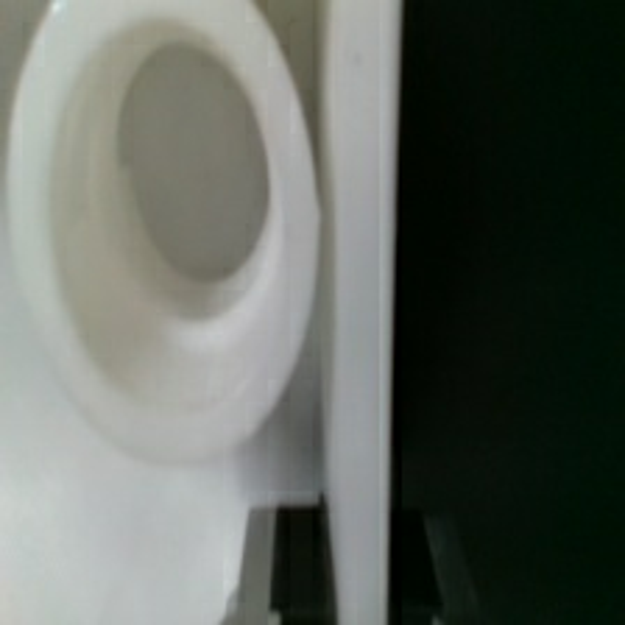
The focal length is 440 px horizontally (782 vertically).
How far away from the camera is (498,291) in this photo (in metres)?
0.112

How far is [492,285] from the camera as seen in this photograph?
11.1 centimetres

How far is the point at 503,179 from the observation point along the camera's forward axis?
106 millimetres

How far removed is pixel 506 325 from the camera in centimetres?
11.3

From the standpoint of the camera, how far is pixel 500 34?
101 mm

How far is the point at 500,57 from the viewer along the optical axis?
10.1cm

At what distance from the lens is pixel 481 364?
11.5 centimetres

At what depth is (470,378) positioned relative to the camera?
0.378 feet

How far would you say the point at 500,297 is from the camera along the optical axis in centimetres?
11.2
